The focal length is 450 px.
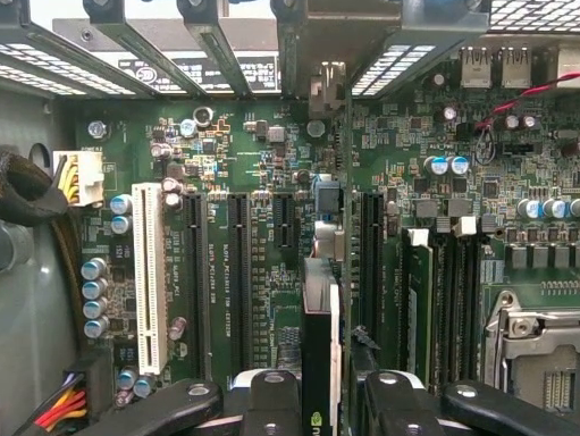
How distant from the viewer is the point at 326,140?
0.207 metres

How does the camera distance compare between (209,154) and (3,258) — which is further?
(209,154)

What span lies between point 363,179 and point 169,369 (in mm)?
129

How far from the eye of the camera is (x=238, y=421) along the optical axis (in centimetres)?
9.6

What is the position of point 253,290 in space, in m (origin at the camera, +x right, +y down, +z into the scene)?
(-0.017, 0.034, 0.214)

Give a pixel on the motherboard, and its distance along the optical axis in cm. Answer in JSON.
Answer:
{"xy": [268, 199], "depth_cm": 20.9}

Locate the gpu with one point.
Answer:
(320, 359)

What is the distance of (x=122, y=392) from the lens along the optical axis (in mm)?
212

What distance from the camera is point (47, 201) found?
16.2cm

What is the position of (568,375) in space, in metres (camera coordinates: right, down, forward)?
(0.137, 0.078, 0.217)

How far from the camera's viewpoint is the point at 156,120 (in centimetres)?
20.5

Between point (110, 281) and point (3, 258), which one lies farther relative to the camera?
point (110, 281)

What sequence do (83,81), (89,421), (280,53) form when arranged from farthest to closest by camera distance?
(89,421)
(83,81)
(280,53)

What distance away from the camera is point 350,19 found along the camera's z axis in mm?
92

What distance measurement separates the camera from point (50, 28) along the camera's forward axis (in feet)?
0.339

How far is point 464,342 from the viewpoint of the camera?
8.44 inches

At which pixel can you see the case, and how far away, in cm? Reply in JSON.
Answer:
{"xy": [337, 5], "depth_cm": 9.2}

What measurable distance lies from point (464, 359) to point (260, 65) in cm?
17.0

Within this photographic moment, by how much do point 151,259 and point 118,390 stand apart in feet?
0.218

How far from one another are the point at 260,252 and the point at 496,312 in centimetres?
11.8
